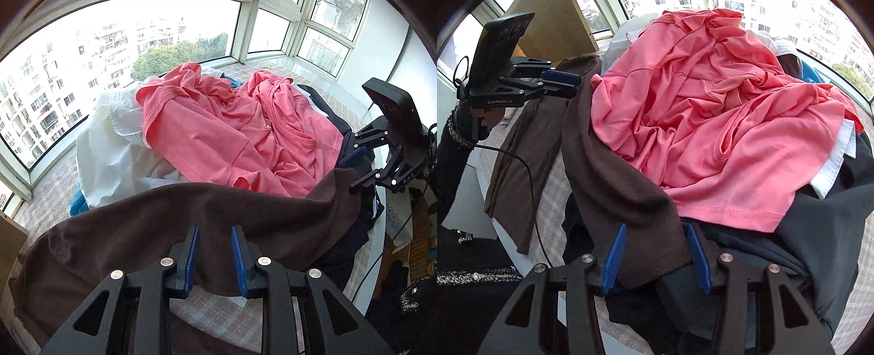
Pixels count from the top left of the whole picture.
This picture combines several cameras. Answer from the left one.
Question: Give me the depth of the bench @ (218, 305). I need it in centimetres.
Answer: 17.0 centimetres.

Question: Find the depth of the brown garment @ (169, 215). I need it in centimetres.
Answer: 13.4 centimetres.

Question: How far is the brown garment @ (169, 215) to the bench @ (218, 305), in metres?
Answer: 0.138 metres.

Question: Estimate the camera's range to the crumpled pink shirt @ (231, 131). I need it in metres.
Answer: 0.156 metres.

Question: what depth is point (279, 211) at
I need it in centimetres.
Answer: 12.8 centimetres.

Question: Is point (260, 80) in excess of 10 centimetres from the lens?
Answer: Yes.

